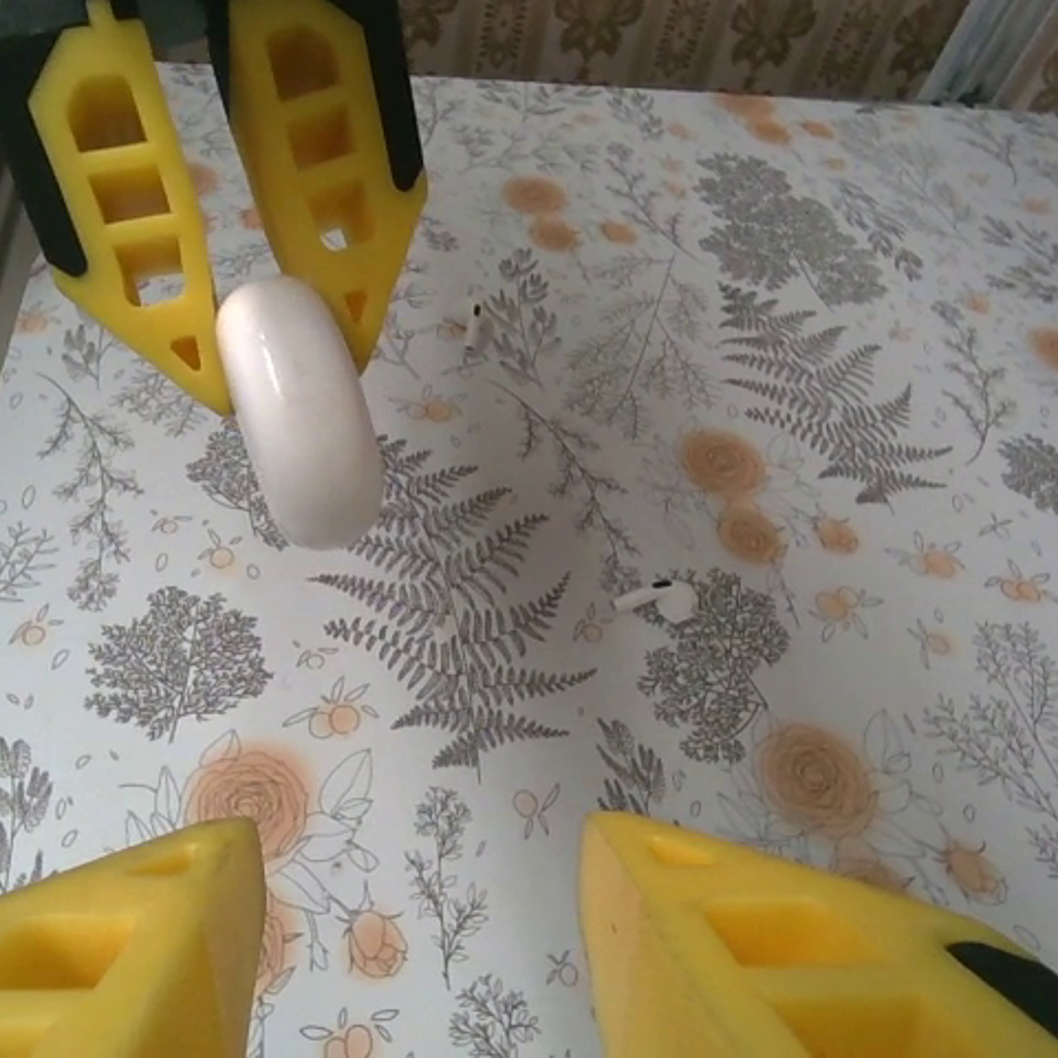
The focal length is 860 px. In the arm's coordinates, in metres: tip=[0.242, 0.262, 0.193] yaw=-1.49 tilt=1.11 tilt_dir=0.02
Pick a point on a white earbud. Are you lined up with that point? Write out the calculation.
White earbud: at (677, 600)
Going straight down, the gripper lands: below the image
Gap right in the image ~ 0.124 m
Gap up in the image ~ 0.151 m
Image right, in the arm's axes = (cos(yaw), sin(yaw)) = (cos(-1.49), sin(-1.49)) = (0.081, -0.997)
Image up, in the arm's axes = (-sin(yaw), cos(yaw)) = (0.997, 0.081)
Move = gap right * image right + gap up * image up = 0.124 * (0.081, -0.997) + 0.151 * (0.997, 0.081) = (0.161, -0.111) m
Goal = tip + move = (0.242, 0.262) + (0.161, -0.111) = (0.403, 0.151) m
Length of the move = sqrt(0.161**2 + (-0.111)**2) = 0.196 m
Lined up (within 0.02 m)? 0.196 >= 0.02, so no
